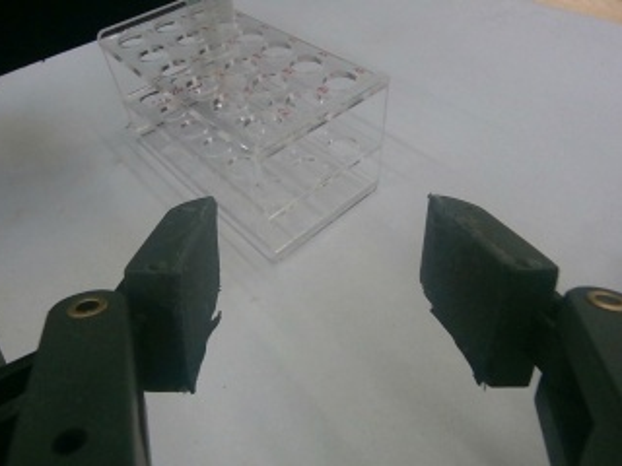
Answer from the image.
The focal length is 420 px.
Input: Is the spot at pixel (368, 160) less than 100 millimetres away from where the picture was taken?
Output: no
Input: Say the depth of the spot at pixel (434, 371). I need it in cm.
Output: 18 centimetres from the camera.
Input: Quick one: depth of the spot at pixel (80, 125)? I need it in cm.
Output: 31 centimetres from the camera.
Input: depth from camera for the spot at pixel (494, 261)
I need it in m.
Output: Maybe 0.08 metres.
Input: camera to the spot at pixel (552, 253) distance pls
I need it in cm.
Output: Depth: 22 centimetres.
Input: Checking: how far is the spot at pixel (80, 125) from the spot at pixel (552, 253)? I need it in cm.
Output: Close to 32 centimetres.
